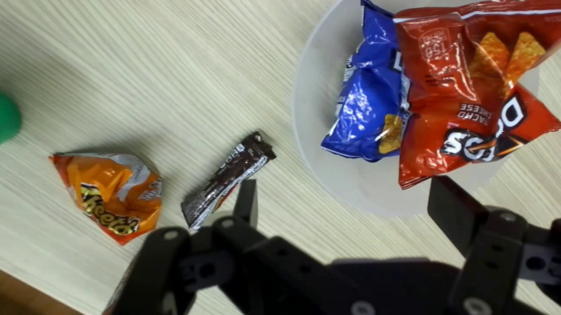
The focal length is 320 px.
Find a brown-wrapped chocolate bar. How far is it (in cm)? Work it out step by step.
Position in the image: (228, 175)
Edge pixels: (184, 216), (267, 141)
Apparent size = √((267 − 184)² + (216 − 141)²) = 112 px
True size ≈ 11.8 cm
Distance from the camera = focal length × true size ÷ apparent size = 320 × 11.8 ÷ 112 = 33.7 cm
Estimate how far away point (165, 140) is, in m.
0.34
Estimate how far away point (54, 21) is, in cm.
29.6
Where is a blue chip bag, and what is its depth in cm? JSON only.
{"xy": [373, 101], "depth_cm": 27.1}
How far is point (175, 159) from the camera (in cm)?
34.9
